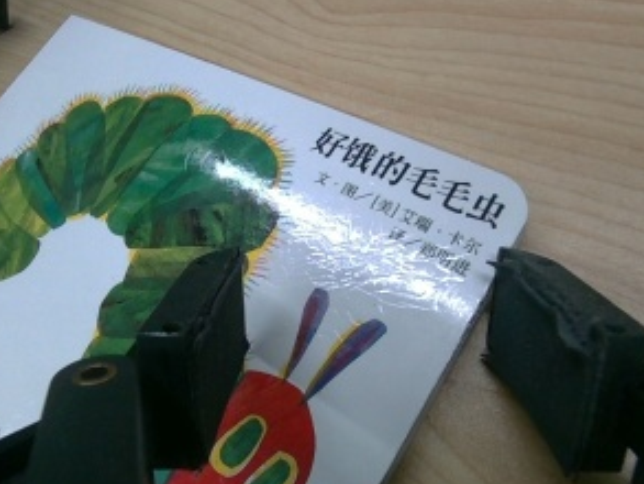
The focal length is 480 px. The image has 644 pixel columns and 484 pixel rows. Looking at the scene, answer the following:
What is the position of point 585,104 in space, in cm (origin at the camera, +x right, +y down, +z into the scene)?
(6.7, -3.5, 12.1)

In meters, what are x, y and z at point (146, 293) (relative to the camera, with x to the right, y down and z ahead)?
(-0.041, 0.012, 0.110)

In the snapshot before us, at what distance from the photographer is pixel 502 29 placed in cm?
13.8

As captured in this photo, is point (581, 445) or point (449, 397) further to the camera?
point (449, 397)

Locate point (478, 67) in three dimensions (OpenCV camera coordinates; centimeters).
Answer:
(4.4, -5.0, 13.5)

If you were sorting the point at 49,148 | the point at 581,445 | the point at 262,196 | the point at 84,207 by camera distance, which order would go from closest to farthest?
the point at 581,445 < the point at 262,196 < the point at 84,207 < the point at 49,148

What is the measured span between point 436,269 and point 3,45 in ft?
0.739

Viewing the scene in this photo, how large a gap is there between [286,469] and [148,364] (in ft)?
0.113

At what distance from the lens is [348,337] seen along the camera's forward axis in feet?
0.298

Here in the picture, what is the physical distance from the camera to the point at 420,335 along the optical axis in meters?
0.087

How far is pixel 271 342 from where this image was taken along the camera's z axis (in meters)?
0.095

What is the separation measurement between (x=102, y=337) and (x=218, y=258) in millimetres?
42

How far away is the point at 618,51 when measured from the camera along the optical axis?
0.124 metres

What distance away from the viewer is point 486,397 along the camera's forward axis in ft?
0.335

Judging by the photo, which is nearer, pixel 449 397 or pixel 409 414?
pixel 409 414

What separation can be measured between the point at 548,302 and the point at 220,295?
5.2cm

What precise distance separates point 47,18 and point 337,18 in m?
0.139

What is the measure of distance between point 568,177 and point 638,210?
0.055 ft

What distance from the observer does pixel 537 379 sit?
0.246 ft

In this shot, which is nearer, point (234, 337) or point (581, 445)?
point (581, 445)

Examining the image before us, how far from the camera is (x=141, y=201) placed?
0.125 meters

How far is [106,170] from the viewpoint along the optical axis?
5.39 inches

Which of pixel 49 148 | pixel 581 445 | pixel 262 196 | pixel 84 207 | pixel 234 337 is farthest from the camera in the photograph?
pixel 49 148
